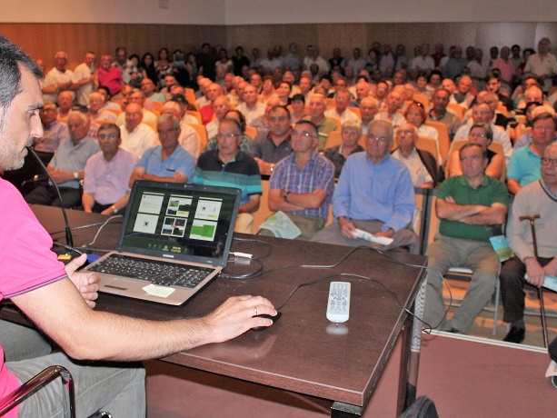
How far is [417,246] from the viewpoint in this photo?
12.5 ft

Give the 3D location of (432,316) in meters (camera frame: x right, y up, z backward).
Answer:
(0.87, -0.61, -3.40)

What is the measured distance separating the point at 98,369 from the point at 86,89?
9.50m

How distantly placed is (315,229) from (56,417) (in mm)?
2649

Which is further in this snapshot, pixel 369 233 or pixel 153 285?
pixel 369 233

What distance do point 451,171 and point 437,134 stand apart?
4.88 feet

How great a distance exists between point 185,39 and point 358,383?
1425 centimetres

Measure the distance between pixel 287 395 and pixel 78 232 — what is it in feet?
3.68

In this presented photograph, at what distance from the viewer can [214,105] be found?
7004 mm

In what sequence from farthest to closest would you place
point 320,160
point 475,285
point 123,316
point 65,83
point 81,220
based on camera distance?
point 65,83 > point 320,160 > point 475,285 > point 81,220 > point 123,316

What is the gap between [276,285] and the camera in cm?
185

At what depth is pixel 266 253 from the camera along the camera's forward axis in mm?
2153

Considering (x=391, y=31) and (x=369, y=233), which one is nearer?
(x=369, y=233)

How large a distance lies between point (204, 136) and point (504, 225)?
3425 millimetres

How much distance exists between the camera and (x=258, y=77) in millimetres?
10332

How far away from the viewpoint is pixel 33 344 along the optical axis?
207 cm

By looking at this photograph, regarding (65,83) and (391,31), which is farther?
(391,31)

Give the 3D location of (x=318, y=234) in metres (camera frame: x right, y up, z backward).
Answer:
(0.26, -0.17, -3.85)

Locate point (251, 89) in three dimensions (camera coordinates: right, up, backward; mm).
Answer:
(-372, 1621, -7976)

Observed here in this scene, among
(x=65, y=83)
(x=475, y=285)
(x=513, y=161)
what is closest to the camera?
(x=475, y=285)

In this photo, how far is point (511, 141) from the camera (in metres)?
6.97

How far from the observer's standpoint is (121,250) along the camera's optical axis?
82.1 inches

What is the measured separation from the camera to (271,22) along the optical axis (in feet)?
49.1
